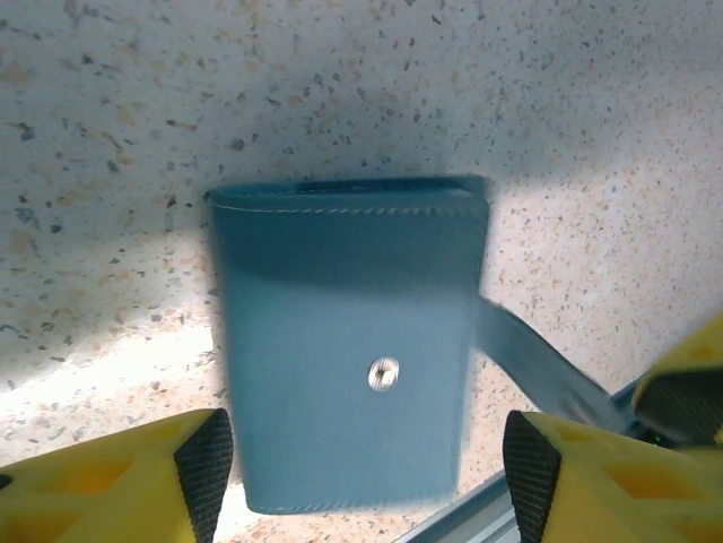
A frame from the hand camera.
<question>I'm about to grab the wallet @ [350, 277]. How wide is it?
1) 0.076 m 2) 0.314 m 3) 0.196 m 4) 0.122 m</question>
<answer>1) 0.076 m</answer>
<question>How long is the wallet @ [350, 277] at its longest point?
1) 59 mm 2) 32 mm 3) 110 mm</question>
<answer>3) 110 mm</answer>
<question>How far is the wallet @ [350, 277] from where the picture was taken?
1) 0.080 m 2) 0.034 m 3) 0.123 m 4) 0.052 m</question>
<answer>3) 0.123 m</answer>
